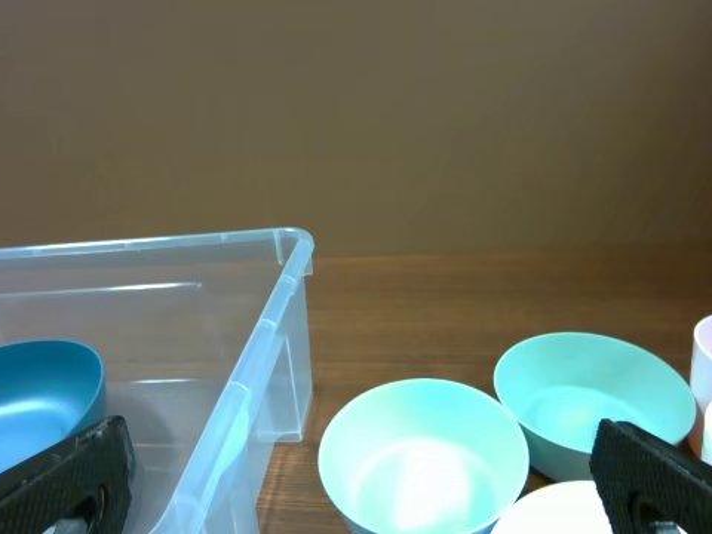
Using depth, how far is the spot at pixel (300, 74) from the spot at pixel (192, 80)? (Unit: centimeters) 12.9
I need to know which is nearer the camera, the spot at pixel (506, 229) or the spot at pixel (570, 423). spot at pixel (570, 423)
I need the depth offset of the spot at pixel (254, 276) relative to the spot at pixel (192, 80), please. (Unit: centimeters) -19.5
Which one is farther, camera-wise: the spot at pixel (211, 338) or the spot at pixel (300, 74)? spot at pixel (300, 74)
